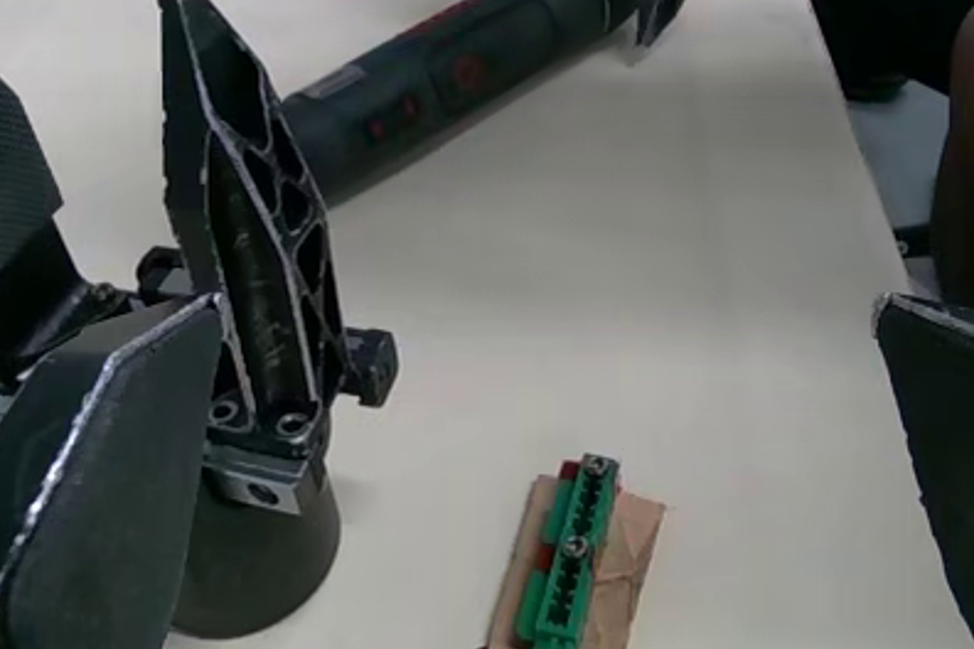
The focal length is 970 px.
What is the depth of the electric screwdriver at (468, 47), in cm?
33.9
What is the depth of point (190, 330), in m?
0.090
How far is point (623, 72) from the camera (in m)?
0.373
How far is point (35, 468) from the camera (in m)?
0.065
